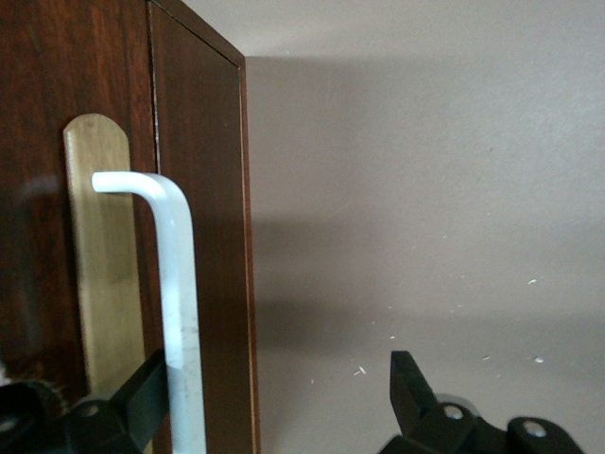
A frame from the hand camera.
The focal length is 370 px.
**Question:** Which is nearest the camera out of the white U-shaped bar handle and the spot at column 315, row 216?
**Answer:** the white U-shaped bar handle

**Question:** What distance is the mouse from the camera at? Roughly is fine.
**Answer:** no mouse visible

